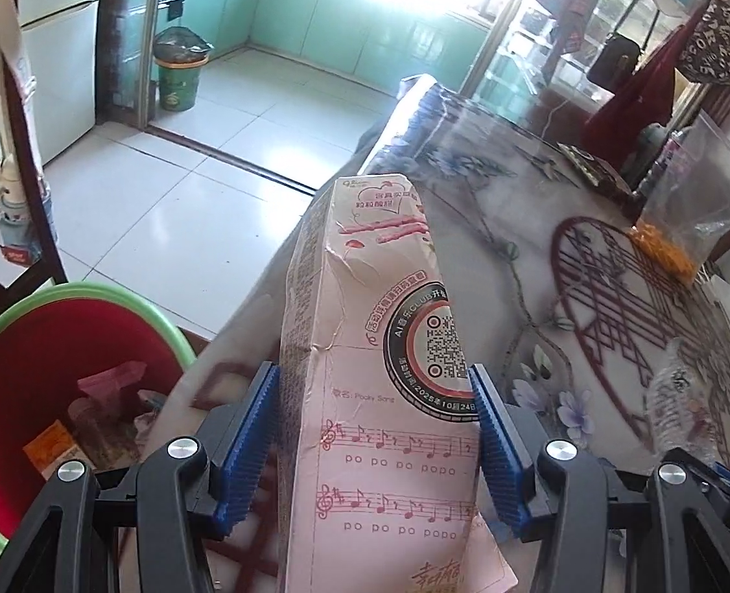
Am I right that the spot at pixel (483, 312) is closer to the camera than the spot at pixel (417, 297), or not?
no

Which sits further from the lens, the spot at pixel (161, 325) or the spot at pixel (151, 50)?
the spot at pixel (151, 50)

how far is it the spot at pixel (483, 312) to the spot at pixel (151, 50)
166.5 centimeters

